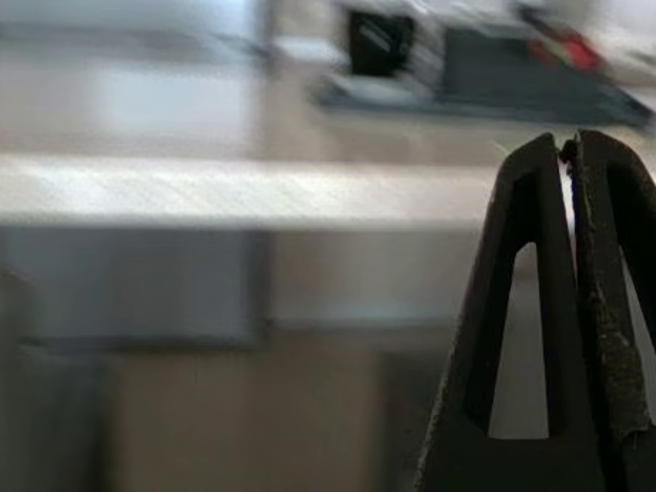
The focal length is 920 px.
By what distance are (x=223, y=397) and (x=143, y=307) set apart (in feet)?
1.235

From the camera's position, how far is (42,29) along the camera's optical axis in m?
2.265

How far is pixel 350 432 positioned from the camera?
2.071 m

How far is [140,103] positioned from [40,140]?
0.625 feet

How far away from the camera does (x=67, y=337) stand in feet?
8.095

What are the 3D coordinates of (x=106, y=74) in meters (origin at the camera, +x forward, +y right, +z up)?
(1.028, -0.228, 0.184)

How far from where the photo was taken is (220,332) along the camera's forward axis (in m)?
2.515

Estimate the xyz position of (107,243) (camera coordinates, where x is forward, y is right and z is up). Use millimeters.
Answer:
(2396, -520, 13)

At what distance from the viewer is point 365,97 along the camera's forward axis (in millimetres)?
926

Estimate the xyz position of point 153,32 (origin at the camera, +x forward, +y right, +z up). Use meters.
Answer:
(2.283, -0.403, 0.515)

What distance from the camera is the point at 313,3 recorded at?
9.622 feet

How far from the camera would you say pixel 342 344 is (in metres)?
2.541

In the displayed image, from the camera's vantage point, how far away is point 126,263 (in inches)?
96.07

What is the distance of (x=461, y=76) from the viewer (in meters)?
0.890

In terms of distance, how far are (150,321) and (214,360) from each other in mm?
197
